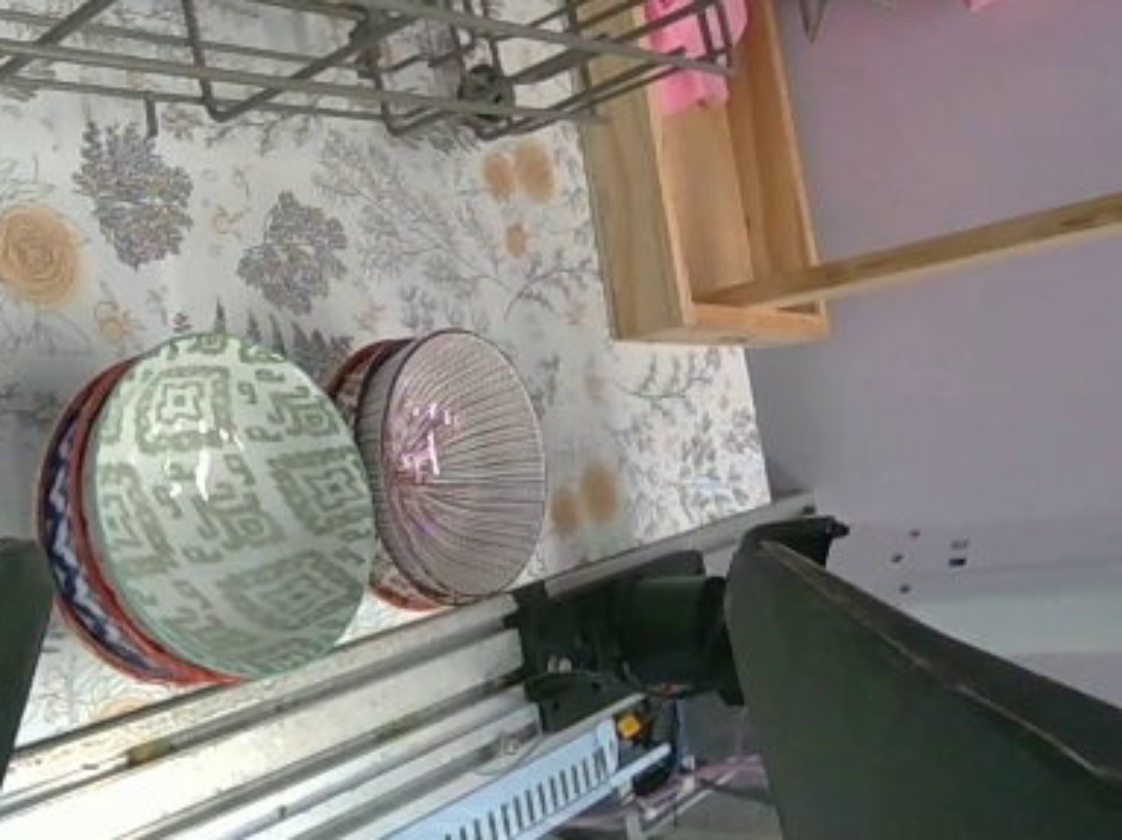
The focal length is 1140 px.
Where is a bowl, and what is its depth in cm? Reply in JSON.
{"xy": [224, 490], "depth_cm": 43.4}
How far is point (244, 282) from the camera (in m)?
0.52
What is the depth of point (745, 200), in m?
0.91
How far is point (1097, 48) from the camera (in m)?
0.78
